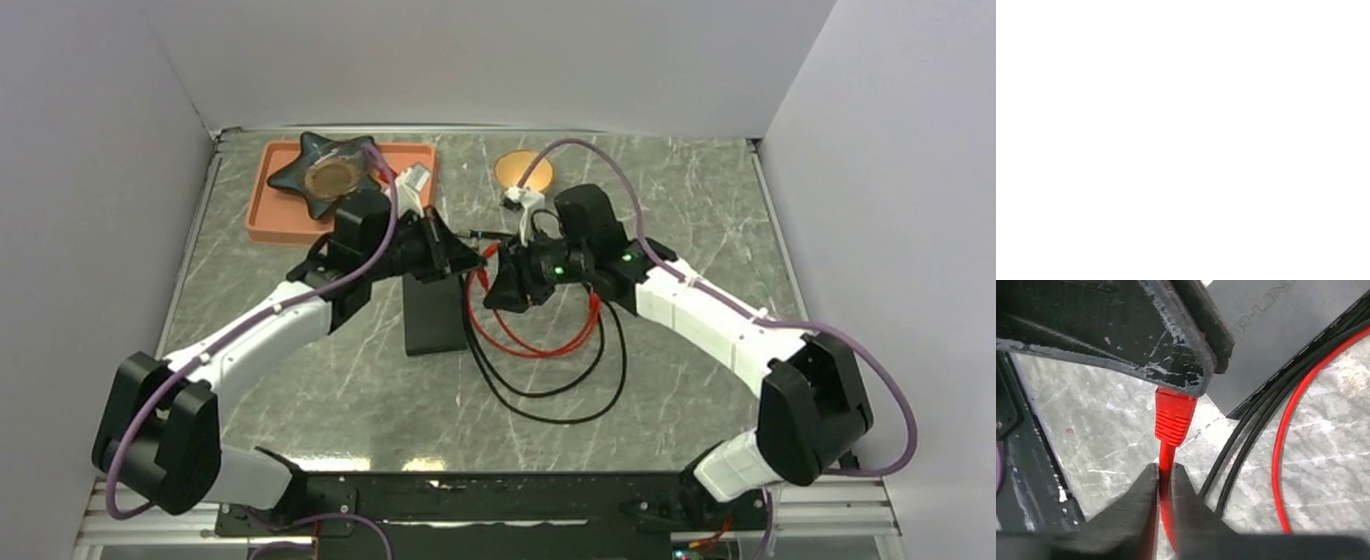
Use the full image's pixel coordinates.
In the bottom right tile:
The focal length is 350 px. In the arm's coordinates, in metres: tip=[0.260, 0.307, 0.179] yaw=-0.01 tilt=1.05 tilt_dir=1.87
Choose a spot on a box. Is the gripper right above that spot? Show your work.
Box: at (1294, 299)
Spot straight below the gripper: (1263, 466)
Gap right in the picture ≈ 0.035 m
Gap up in the picture ≈ 0.127 m
Picture right, in the arm's axes = (cos(yaw), sin(yaw)) = (cos(-0.01), sin(-0.01)) = (1.000, -0.010)
Picture up, in the arm's axes = (-sin(yaw), cos(yaw)) = (0.010, 1.000)
Move = gap right · picture right + gap up · picture up = 0.035 · (1.000, -0.010) + 0.127 · (0.010, 1.000) = (0.036, 0.127) m
New position = tip + move = (0.260, 0.307) + (0.036, 0.127) = (0.296, 0.434) m
Distance to move = √(0.036² + 0.127²) = 0.132 m
Lined up (within 0.02 m)? 0.132 ≥ 0.02, so no
